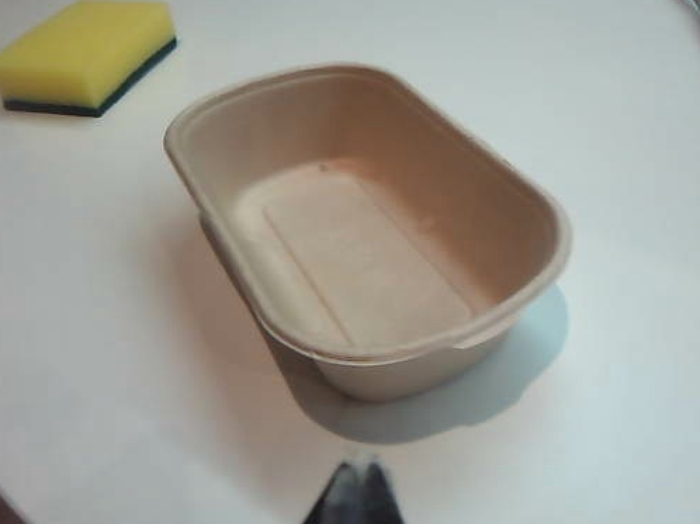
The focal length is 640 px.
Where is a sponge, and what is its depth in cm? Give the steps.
Location: (80, 59)
Edge pixels: (8, 108), (167, 8)
Size in pixels = √((167 - 8)² + (108 - 8)²) = 188 px
True size ≈ 12.0 cm
Distance from the camera = focal length × true size / size in pixels = 640 × 12.0 / 188 = 40.9 cm
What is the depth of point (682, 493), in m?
0.20
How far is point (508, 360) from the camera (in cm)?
24.1
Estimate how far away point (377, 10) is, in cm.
49.8
